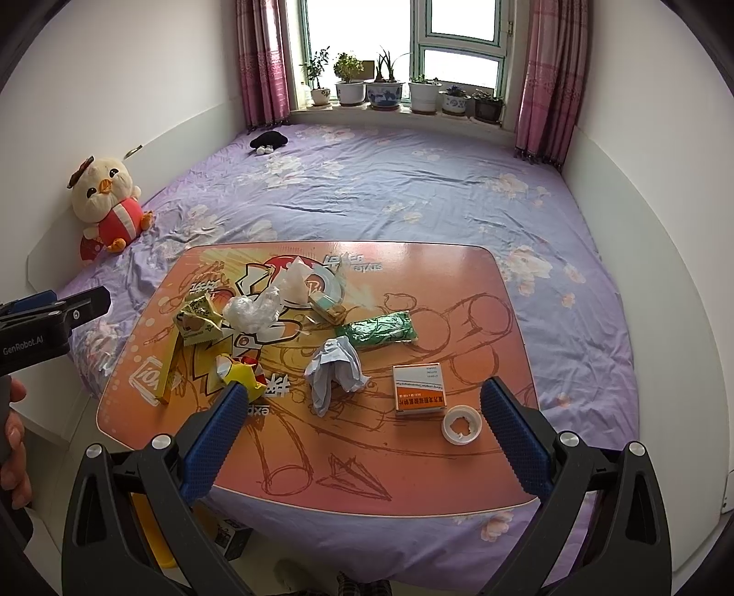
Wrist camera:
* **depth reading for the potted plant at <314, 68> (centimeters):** 136
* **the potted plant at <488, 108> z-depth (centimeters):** 124
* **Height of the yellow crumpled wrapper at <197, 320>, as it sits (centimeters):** 5
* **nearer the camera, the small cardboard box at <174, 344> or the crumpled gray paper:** crumpled gray paper
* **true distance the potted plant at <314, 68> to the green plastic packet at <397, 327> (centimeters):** 192
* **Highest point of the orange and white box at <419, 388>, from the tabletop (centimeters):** 2
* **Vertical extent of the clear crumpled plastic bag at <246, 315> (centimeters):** 4
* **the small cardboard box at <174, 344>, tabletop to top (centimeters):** 2
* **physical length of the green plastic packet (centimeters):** 9
